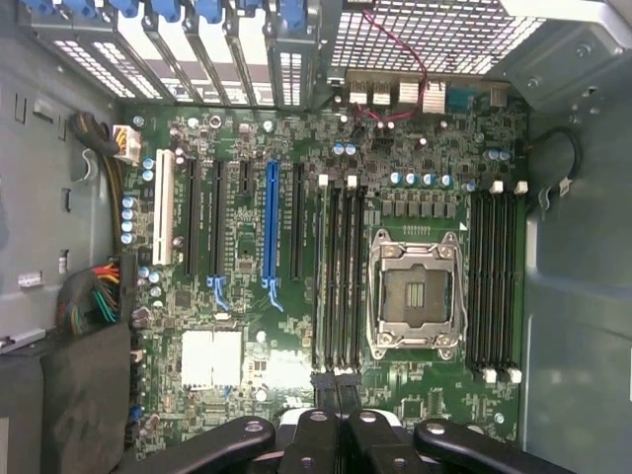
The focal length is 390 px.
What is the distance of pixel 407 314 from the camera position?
0.31 metres

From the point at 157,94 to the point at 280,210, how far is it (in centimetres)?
12.5

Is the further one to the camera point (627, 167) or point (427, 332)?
point (427, 332)

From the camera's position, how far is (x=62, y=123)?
0.24 m

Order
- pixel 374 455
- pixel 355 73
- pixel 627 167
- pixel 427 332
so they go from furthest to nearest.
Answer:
pixel 427 332, pixel 355 73, pixel 627 167, pixel 374 455

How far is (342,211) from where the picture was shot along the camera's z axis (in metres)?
0.31

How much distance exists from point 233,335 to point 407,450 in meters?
0.24

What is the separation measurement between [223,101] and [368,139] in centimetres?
11.7

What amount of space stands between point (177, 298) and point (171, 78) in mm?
161

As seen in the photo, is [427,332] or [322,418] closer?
[322,418]

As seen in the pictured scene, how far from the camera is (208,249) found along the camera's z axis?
305mm

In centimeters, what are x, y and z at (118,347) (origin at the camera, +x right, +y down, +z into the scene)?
(-13.4, 7.2, 26.4)

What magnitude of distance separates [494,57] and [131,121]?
0.881 feet

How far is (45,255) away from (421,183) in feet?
0.87

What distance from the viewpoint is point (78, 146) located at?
25.3 cm

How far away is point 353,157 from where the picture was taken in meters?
0.31

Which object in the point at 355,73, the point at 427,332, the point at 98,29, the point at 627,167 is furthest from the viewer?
the point at 427,332

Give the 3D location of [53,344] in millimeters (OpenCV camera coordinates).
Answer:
(-142, 56, 209)

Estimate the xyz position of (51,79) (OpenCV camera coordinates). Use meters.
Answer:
(-0.153, -0.094, 0.223)

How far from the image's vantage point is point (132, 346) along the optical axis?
0.30m

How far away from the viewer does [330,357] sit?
309mm

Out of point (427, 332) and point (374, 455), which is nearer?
point (374, 455)

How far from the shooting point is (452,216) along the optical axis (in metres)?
0.32
